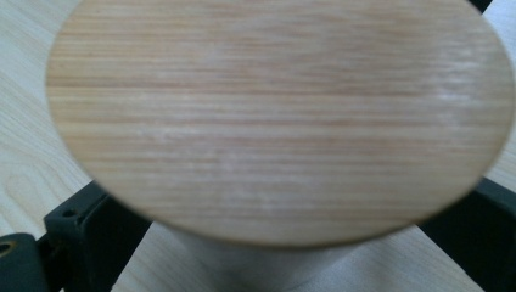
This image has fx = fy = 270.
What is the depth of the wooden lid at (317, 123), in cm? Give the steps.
Actual size ≈ 5.3 cm
Opposite edges: (56, 123), (509, 123)
Size in pixels = 509 - 56 = 453 px
Distance = focal length * actual size / size in pixels = 270 * 5.3 / 453 = 3.2 cm
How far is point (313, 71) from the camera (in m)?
0.036
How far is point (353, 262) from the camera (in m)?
0.104
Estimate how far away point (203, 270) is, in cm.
10.3
